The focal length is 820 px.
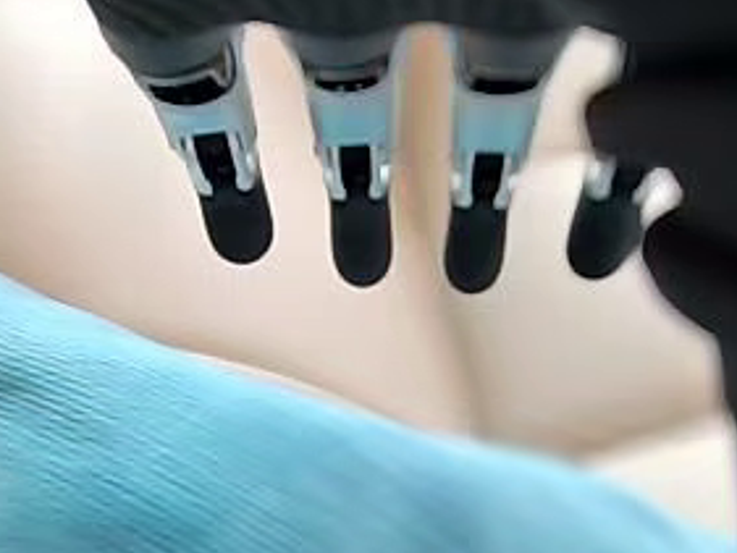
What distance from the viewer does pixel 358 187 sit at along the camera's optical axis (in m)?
0.161

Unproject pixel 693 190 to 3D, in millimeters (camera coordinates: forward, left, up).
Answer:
(55, -22, 6)

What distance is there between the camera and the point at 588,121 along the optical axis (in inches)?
2.57

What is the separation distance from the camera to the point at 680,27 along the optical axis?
0.175 ft

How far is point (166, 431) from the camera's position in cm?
15.6

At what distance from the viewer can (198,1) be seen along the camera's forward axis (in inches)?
3.66

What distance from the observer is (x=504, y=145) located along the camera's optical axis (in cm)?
14.2

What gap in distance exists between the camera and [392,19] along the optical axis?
88mm

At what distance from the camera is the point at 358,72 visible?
0.125 m

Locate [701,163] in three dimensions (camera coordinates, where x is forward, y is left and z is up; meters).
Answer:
(0.053, -0.022, 0.007)

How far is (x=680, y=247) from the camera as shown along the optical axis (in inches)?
2.23
